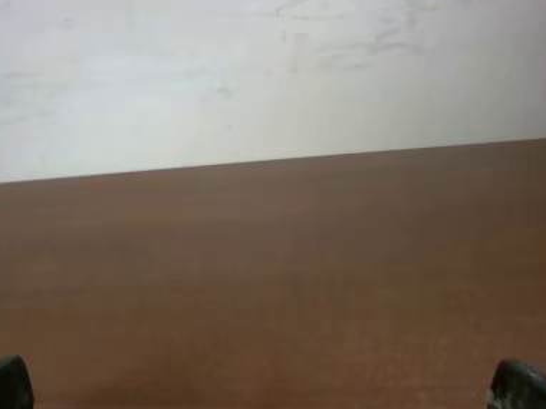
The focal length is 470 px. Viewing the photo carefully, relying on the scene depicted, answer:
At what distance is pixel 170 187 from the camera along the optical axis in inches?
23.39

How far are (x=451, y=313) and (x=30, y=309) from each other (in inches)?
13.83

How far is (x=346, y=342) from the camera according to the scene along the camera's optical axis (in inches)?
13.11

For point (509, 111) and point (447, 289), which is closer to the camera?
point (447, 289)

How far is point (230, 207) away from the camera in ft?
1.743

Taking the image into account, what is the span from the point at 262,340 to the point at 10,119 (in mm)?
490

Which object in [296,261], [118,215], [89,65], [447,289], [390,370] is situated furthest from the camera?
[89,65]

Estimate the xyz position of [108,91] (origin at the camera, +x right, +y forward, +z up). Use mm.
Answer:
(-212, 597, 146)

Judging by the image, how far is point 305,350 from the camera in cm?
32.9

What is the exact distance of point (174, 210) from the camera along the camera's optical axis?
54.1 centimetres

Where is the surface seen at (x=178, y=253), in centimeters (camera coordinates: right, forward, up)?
(-9.3, 45.8, -4.9)

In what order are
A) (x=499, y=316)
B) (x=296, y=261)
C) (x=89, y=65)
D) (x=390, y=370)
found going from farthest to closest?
(x=89, y=65)
(x=296, y=261)
(x=499, y=316)
(x=390, y=370)

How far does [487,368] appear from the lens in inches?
11.87

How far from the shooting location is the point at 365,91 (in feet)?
1.946

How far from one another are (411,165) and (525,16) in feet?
0.691

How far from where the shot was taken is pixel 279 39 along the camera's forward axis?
56.7cm

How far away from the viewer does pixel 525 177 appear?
1.747 feet

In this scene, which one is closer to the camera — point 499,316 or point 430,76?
point 499,316

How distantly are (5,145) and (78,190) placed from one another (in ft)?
0.415

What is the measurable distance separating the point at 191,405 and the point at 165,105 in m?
0.411

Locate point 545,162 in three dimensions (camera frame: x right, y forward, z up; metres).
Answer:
(0.320, 0.557, 0.049)

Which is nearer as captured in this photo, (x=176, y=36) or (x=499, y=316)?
(x=499, y=316)

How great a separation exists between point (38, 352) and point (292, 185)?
0.327 m
